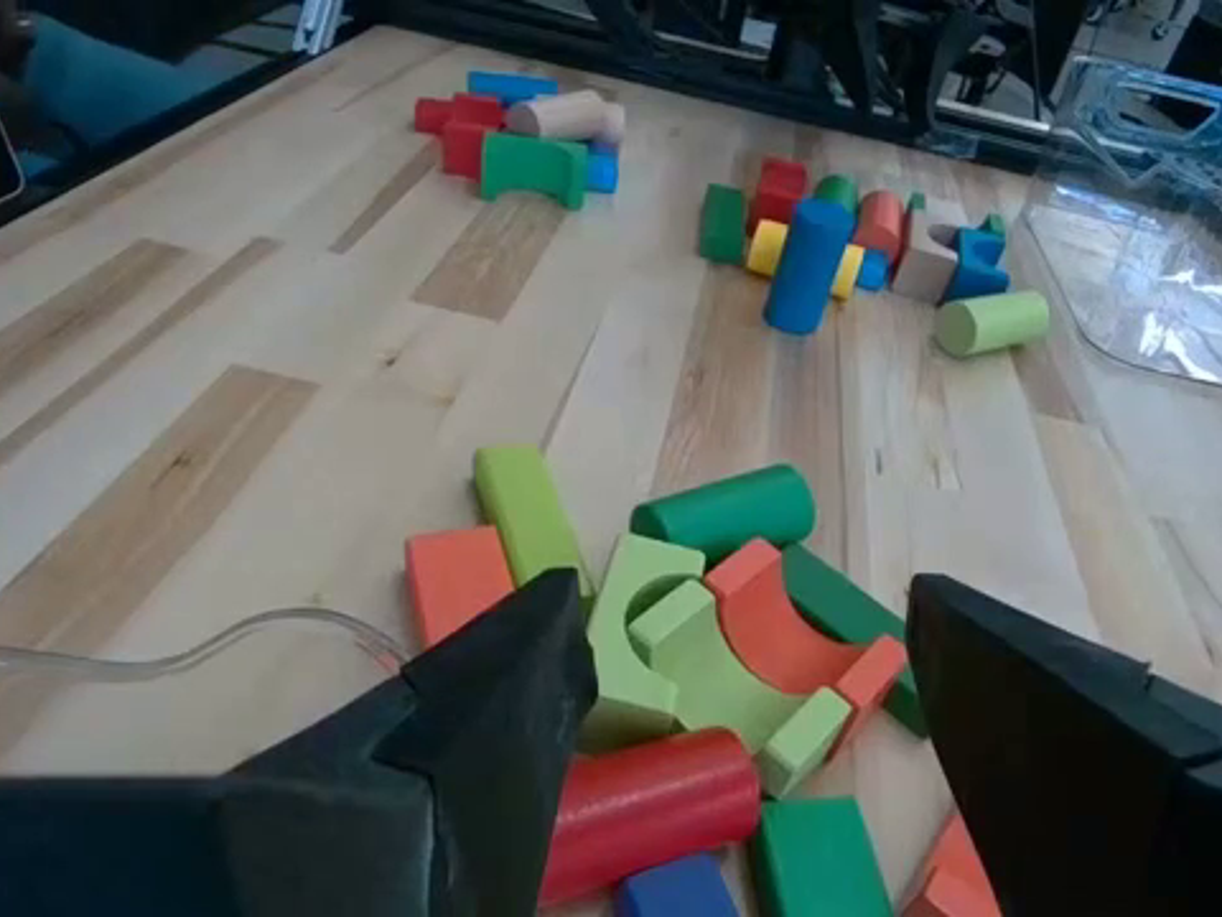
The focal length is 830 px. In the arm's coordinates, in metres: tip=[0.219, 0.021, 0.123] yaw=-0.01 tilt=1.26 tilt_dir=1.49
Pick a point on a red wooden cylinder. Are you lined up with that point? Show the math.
Red wooden cylinder: pixel (645, 788)
Going straight down, the gripper lands: below the image
Gap right in the image ~ 0.002 m
Gap up in the image ~ 0.033 m
Image right, in the arm's axes = (cos(yaw), sin(yaw)) = (cos(-0.01), sin(-0.01)) = (1.000, -0.010)
Image up, in the arm's axes = (-sin(yaw), cos(yaw)) = (0.010, 1.000)
Move = gap right * image right + gap up * image up = 0.002 * (1.000, -0.010) + 0.033 * (0.010, 1.000) = (0.002, 0.033) m
New position = tip + move = (0.219, 0.021) + (0.002, 0.033) = (0.221, 0.054) m
Length of the move = sqrt(0.002**2 + 0.033**2) = 0.033 m
Lined up (within 0.02 m)? 0.033 >= 0.02, so no
